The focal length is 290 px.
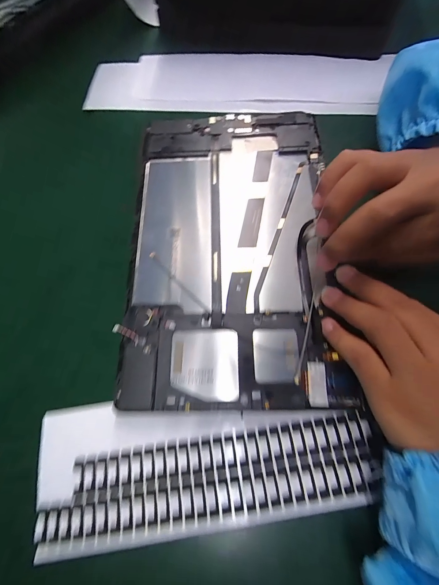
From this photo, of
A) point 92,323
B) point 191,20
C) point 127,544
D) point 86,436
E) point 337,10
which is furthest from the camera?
point 92,323

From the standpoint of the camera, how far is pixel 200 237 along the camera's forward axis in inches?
8.12

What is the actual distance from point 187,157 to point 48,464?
0.786ft

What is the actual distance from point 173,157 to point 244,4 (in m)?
0.189

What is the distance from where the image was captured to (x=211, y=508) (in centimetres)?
16.1

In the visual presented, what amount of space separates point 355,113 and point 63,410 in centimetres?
34.5

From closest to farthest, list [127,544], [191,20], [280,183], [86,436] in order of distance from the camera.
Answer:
[127,544], [86,436], [280,183], [191,20]

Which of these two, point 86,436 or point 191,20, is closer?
point 86,436

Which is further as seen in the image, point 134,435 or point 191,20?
point 191,20

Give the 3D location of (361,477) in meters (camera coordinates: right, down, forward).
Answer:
(0.082, 0.106, 0.164)

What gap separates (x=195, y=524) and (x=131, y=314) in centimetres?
12.7

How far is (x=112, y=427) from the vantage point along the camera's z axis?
7.10 inches

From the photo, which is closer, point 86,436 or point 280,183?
point 86,436

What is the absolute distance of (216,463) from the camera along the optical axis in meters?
0.170

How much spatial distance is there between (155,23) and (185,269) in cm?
32.5

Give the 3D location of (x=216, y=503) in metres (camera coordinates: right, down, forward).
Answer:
(-0.002, 0.120, 0.162)

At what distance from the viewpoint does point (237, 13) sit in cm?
29.3

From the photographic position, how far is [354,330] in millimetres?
163

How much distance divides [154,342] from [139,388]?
2.9cm

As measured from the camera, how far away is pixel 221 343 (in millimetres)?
184

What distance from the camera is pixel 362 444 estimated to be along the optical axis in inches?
6.66

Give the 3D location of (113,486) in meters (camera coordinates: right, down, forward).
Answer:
(-0.063, 0.114, 0.168)

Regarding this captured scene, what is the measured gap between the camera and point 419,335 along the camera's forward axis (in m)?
0.143
